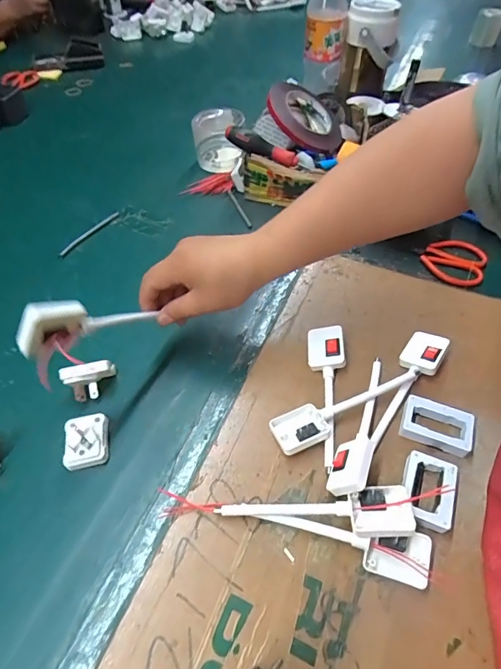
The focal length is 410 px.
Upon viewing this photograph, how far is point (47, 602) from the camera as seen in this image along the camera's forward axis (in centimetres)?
31.6

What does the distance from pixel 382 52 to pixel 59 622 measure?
822 millimetres

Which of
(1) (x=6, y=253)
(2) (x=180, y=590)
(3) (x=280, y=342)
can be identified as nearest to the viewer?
(2) (x=180, y=590)

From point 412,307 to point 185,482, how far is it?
0.322 metres

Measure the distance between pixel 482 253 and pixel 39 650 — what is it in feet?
2.027

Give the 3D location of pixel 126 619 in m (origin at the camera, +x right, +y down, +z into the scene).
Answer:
(-0.093, 0.212, 0.305)

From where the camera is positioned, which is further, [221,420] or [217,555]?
[221,420]

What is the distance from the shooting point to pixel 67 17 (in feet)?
3.324

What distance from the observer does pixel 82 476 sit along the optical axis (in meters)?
0.369

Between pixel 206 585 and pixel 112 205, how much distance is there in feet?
1.708

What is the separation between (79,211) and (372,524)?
55.6cm

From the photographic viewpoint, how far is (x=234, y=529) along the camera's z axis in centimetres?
34.2

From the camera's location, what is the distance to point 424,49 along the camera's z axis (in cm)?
98.3

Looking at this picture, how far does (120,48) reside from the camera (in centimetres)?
104.4

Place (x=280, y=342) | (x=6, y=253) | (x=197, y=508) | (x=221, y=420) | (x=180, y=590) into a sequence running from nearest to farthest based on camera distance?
(x=180, y=590) < (x=197, y=508) < (x=221, y=420) < (x=280, y=342) < (x=6, y=253)

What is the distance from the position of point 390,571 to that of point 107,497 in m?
0.240

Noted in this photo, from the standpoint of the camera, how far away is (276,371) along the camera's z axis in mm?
435

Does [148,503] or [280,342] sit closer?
[148,503]

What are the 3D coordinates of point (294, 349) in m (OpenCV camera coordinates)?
(0.049, 0.017, 0.452)

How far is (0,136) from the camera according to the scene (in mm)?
745

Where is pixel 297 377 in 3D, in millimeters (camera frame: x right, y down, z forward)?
(49, 45, 428)

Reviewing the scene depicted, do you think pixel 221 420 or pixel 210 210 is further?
pixel 210 210

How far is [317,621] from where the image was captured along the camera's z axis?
11.92 inches
